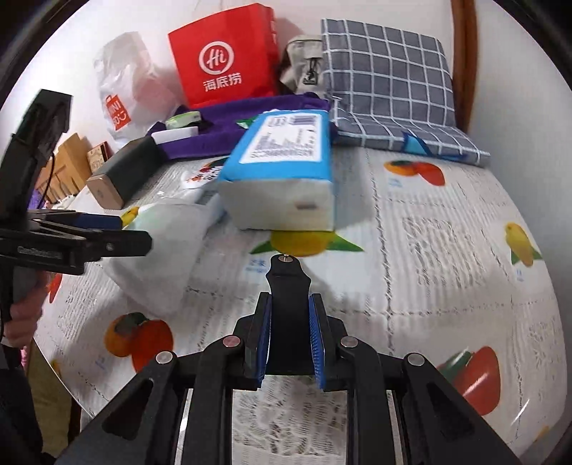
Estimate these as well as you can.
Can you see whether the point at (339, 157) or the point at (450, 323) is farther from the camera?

point at (339, 157)

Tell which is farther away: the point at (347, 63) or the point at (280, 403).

point at (347, 63)

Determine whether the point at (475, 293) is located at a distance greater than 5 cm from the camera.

Yes.

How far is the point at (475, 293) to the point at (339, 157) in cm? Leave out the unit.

21.8

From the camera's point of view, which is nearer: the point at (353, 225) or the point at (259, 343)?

point at (259, 343)

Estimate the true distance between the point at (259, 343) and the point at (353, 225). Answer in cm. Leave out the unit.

14.0

